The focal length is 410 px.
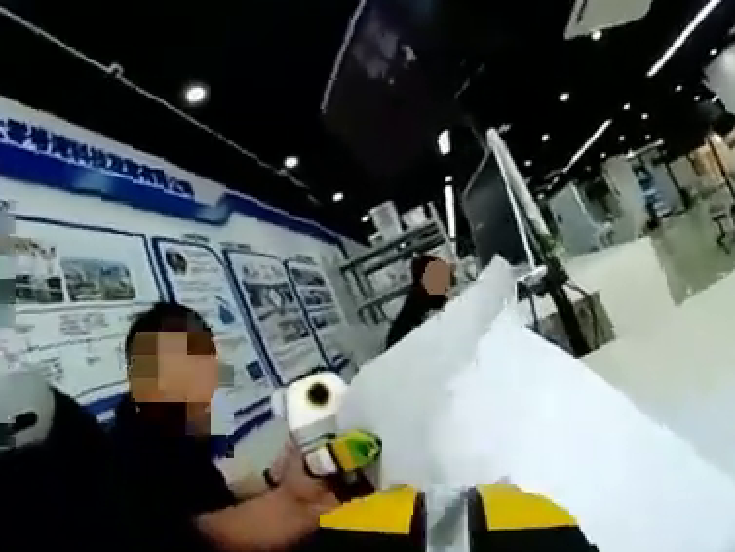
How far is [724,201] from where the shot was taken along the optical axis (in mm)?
3065

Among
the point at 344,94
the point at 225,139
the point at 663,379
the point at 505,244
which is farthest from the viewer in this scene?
the point at 225,139

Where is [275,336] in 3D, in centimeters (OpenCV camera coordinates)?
(-68.4, 43.3, 296.3)

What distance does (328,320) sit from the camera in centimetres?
416.6

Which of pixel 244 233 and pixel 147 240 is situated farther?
pixel 244 233

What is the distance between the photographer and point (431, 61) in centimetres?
73.0

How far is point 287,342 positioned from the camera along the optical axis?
308.9 centimetres

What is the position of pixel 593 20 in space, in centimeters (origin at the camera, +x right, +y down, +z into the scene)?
(171.2, -216.5, 251.2)

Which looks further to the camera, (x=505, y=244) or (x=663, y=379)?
(x=505, y=244)

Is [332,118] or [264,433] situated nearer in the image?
[332,118]

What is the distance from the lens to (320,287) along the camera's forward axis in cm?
440.4

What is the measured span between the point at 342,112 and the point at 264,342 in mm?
2020

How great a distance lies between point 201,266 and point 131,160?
81.6cm

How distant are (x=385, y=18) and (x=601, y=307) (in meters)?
1.606

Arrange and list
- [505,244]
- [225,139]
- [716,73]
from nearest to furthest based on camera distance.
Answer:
[505,244]
[225,139]
[716,73]

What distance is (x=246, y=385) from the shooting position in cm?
231.3

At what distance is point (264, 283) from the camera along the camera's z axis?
3.191 metres

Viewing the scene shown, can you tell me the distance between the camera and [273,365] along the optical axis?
2.728m

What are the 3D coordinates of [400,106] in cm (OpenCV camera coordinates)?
(6.3, -38.7, 88.1)

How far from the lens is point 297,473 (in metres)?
0.376

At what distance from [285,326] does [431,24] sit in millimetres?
2776

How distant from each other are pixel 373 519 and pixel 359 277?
238.66 inches

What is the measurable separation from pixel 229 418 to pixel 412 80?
1.845m
